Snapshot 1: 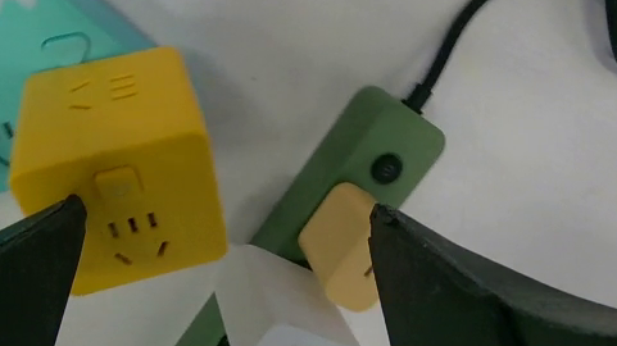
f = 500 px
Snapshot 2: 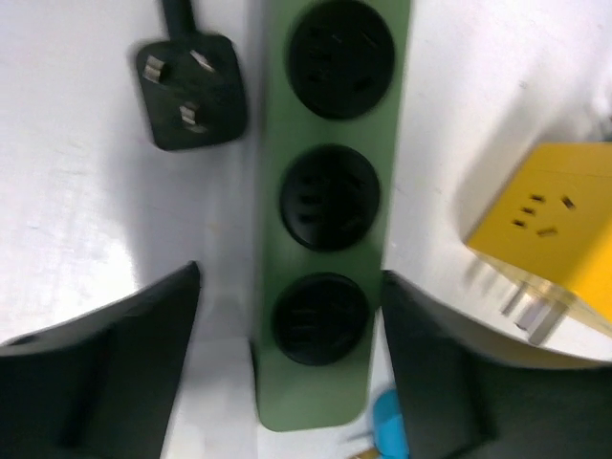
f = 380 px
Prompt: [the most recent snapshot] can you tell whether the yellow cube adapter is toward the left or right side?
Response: right

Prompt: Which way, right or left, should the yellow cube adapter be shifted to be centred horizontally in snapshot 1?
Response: right

